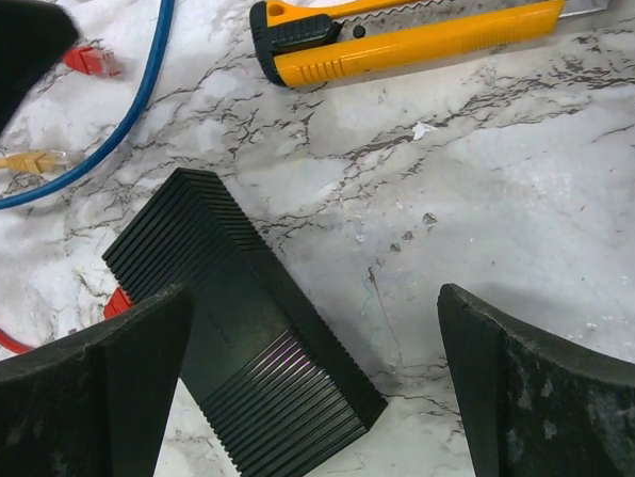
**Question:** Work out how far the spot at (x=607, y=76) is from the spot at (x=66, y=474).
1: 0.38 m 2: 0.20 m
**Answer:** 2

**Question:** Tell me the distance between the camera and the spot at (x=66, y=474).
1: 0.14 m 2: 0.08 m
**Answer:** 2

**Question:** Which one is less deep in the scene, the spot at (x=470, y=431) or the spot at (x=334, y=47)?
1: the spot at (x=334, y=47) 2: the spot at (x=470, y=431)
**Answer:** 2

